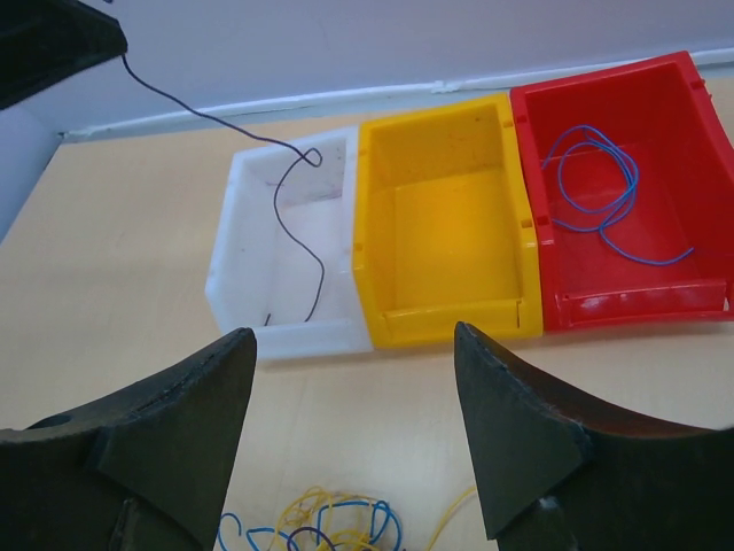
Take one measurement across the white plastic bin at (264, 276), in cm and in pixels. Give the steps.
Real size ≈ 18.3 cm
Edges: (277, 145), (291, 357)
Size in pixels = √((291 - 277)² + (357 - 145)²) = 212 px
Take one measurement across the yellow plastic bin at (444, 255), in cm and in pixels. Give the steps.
Real size ≈ 12.0 cm
Edges: (354, 228), (530, 213)
Size in pixels = √((530 - 354)² + (228 - 213)²) = 177 px
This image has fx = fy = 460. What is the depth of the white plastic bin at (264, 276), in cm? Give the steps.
Depth = focal length × real size / size in pixels = 460 × 18.3 / 212 = 39.7 cm
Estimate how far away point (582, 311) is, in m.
0.288
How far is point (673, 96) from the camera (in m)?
0.316
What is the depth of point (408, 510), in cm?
30.4
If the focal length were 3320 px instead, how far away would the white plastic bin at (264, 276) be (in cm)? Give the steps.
Depth = focal length × real size / size in pixels = 3320 × 18.3 / 212 = 286.6 cm
